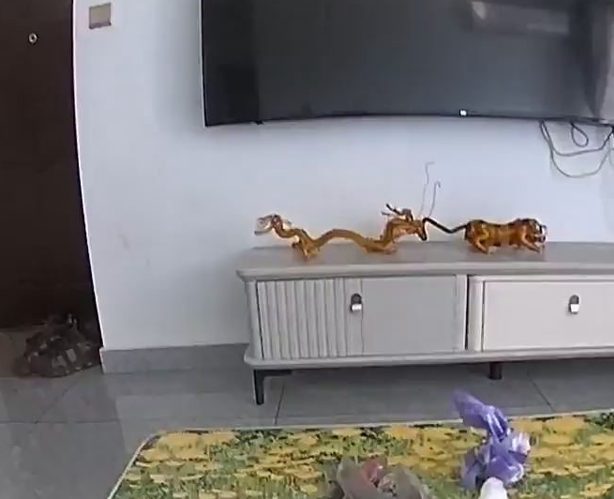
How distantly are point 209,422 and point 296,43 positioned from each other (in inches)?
44.96

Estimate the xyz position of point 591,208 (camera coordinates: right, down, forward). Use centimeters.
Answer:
(94.7, -17.0, 177.8)

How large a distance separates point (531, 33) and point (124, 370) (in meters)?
1.779

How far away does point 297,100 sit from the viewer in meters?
1.711

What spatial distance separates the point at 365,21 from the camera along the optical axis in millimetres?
1656

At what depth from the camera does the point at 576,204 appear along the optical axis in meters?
1.780

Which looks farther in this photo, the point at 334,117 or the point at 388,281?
the point at 334,117

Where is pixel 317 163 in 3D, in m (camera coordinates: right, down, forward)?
(0.029, -0.269, 1.791)

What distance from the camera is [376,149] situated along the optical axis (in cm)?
177.1

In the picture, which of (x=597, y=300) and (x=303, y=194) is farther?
(x=303, y=194)

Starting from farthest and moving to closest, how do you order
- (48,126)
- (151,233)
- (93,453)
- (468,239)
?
(48,126), (151,233), (468,239), (93,453)

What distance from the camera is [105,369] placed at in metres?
1.997

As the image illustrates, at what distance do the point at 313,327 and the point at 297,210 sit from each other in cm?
41.5

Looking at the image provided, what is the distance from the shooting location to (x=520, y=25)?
5.331 feet

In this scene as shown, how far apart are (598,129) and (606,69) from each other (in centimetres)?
21.3

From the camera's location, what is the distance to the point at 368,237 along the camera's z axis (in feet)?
5.924

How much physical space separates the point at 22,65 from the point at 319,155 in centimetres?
164.3

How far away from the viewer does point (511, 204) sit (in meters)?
1.788

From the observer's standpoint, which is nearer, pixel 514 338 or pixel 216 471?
pixel 216 471

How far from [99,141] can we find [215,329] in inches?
29.99

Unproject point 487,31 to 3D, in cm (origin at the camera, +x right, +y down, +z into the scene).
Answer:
(53.1, -69.6, 163.9)

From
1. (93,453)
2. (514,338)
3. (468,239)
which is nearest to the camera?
(93,453)

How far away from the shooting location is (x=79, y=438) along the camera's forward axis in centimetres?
152.2
